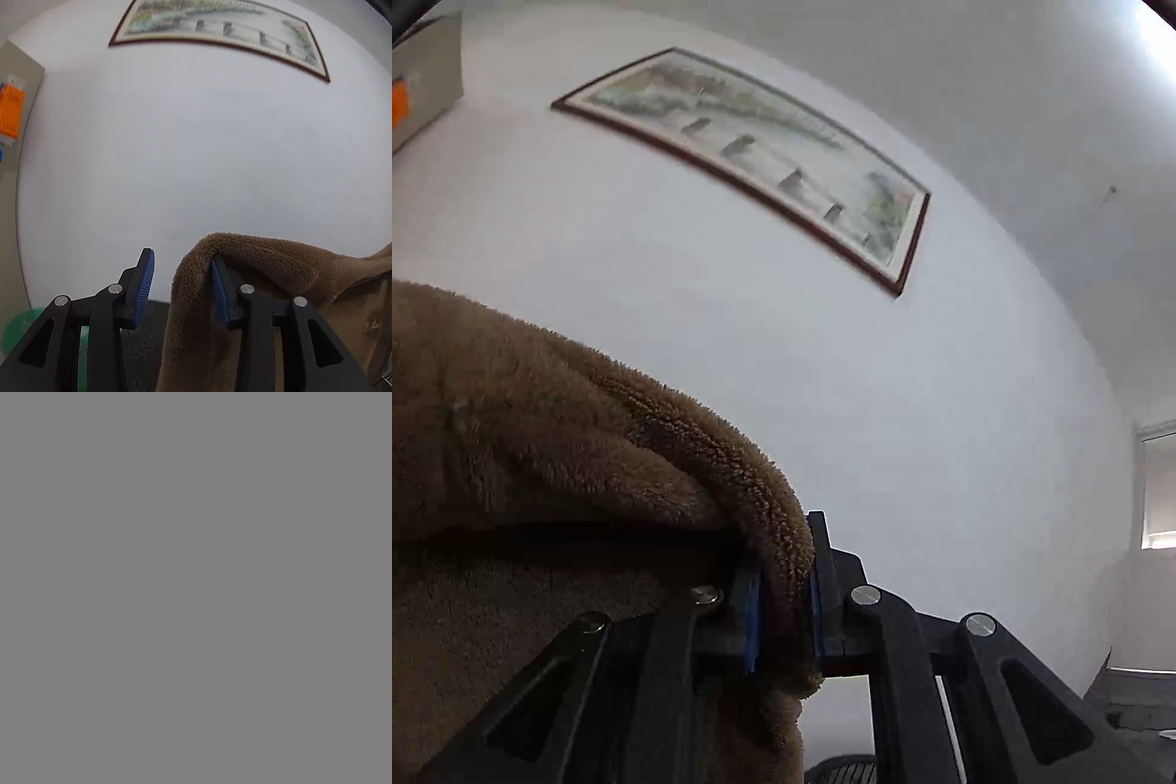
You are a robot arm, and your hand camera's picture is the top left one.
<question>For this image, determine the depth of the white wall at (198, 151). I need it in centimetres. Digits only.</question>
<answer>63.6</answer>
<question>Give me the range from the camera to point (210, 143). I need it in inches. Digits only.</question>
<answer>25.1</answer>
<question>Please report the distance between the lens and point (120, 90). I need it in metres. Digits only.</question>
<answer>0.621</answer>
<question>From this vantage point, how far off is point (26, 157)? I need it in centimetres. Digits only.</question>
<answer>59.4</answer>
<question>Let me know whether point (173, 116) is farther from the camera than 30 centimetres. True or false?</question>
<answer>true</answer>
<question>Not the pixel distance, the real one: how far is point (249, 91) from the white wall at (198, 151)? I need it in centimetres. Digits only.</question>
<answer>34.4</answer>
